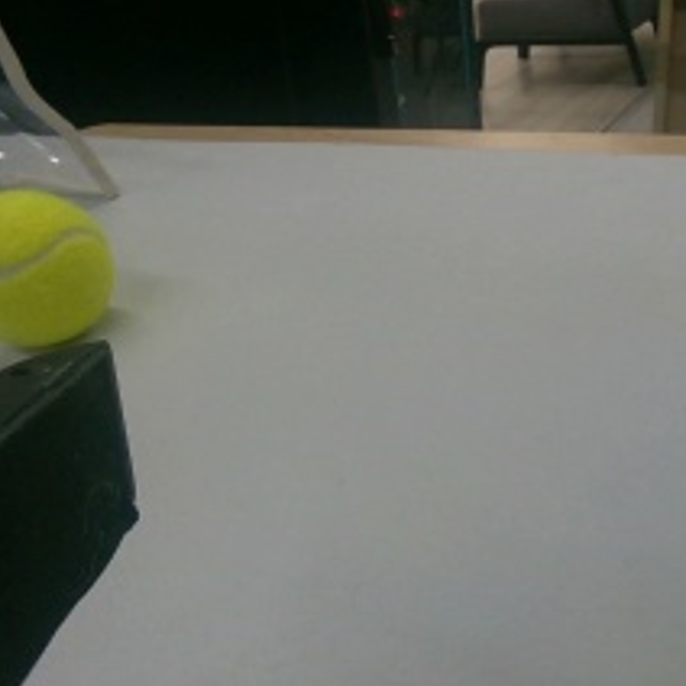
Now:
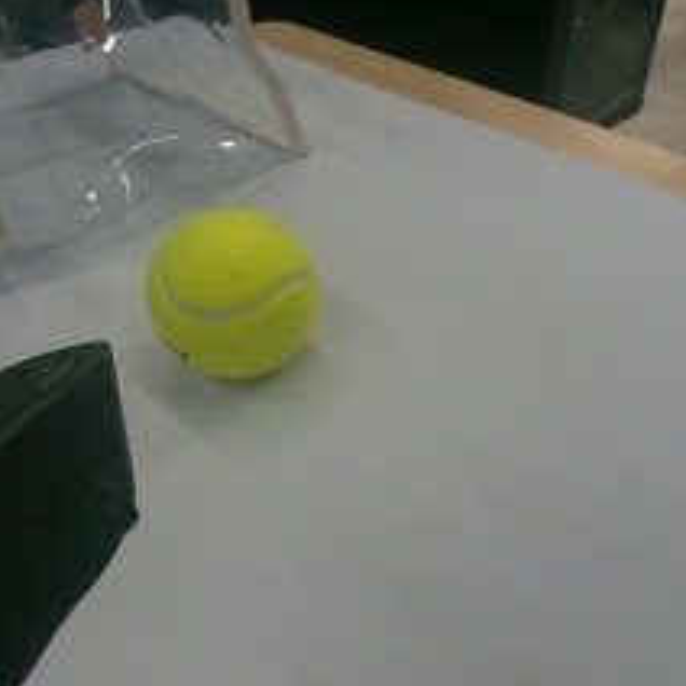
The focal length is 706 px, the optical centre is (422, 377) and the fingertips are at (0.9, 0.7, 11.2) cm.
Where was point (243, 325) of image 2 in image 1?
[31, 277]
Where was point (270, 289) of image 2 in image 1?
[52, 241]
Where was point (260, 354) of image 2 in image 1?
[58, 309]
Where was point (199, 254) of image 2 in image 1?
out of view
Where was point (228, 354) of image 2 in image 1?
[25, 311]
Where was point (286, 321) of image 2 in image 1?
[75, 271]
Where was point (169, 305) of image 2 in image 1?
out of view
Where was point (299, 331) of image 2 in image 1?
[94, 284]
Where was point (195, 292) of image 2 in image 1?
out of view
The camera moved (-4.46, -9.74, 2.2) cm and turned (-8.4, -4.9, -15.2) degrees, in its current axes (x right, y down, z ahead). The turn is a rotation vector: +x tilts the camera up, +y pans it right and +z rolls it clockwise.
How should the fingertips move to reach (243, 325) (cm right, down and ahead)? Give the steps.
In image 1: (31, 277)
Lens distortion: small
Corrected for the turn = (31, 277) rotated by (8.4, 4.9, 15.2) degrees = (144, 83)
Shift in y = 83 - 325 = -242 px
Pixels from centre = 83 - 377 = -294 px
Depth = (focal length * move down - pixels from centre * move ahead) / shift = (706 * (-9.74) - (-294) * 2.2) / (-242) = (-6876.44 - (-646.8)) / (-242) = -6229.64 / (-242) = 25.7 cm
Right of the camera = (x - centre x) * depth / focal length = (243 - 422) * 25.7 / 706 = -6.5 cm
Down from the camera = (y - centre y) * depth / focal length = (325 - 377) * 25.7 / 706 = -1.9 cm
Offset = (right, down, depth) - fingertips = (-6.5, -1.9, 25.7) - (0.9, 0.7, 11.2) = (-7.4, -2.6, 14.5) cm
Between the fingers? no
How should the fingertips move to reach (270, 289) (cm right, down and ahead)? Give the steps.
In image 1: (52, 241)
Lens distortion: small
Corrected for the turn = (52, 241) rotated by (8.4, 4.9, 15.2) degrees = (171, 51)
Shift in y = 51 - 289 = -238 px
Pixels from centre = 51 - 377 = -326 px
Depth = (focal length * move down - pixels from centre * move ahead) / shift = (706 * (-9.74) - (-326) * 2.2) / (-238) = (-6876.44 - (-717.2)) / (-238) = -6159.24 / (-238) = 25.9 cm
Right of the camera = (x - centre x) * depth / focal length = (270 - 422) * 25.9 / 706 = -5.6 cm
Down from the camera = (y - centre y) * depth / focal length = (289 - 377) * 25.9 / 706 = -3.2 cm
Offset = (right, down, depth) - fingertips = (-5.6, -3.2, 25.9) - (0.9, 0.7, 11.2) = (-6.5, -3.9, 14.7) cm
Between the fingers? no
